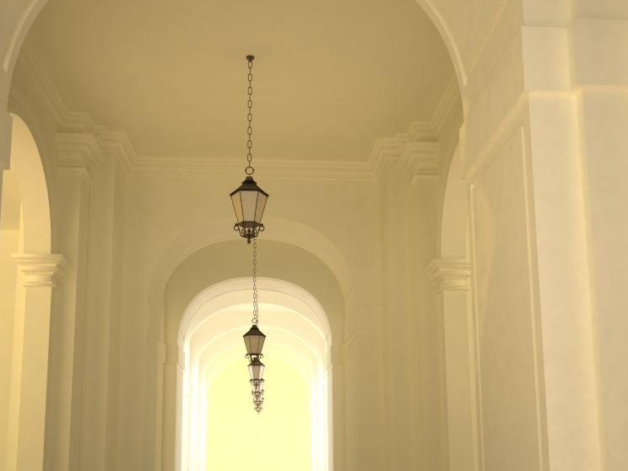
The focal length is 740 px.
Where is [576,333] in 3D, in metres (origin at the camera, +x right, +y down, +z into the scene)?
(1.54, 0.57, 4.28)

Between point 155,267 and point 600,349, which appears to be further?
point 155,267

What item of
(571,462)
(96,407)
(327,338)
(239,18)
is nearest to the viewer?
(571,462)

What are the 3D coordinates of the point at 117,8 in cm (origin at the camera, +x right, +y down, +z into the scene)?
(-230, -262, 917)

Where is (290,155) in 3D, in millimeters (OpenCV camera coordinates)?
(-404, -1369, 13259)

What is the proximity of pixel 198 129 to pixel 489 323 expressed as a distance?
26.2 feet

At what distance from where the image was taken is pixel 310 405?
33106mm

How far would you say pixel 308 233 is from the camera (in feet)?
44.8

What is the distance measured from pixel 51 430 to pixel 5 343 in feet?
23.7

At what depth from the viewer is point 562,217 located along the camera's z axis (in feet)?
14.7

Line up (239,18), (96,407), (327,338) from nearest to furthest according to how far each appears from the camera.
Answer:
(239,18) < (96,407) < (327,338)

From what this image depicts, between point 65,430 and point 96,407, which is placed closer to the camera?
point 65,430

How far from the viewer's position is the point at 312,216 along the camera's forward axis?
43.8 feet

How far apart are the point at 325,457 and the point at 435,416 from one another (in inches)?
604

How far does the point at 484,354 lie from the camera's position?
17.5 ft

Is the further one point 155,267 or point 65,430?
point 155,267

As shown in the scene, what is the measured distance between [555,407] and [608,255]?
0.94 metres

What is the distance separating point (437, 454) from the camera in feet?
34.6

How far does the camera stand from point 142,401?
12195 mm

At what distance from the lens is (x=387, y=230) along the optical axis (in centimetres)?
1246

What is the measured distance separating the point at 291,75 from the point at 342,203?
336 centimetres

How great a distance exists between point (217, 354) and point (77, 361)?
1916 cm

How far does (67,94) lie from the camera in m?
11.1
